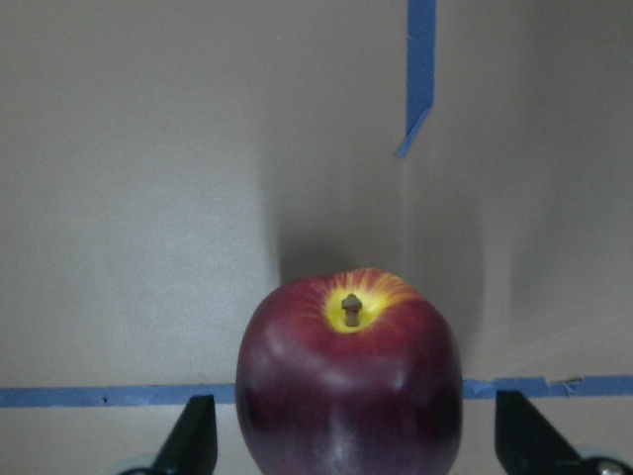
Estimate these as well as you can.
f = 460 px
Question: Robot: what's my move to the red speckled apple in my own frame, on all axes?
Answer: 0.1 inches left, 0.7 inches up and 1.1 inches back

